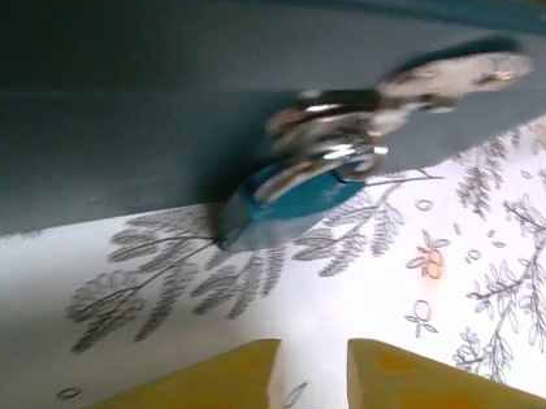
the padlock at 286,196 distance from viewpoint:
88 mm
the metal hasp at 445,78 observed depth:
65 mm
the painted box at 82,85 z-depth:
48 mm
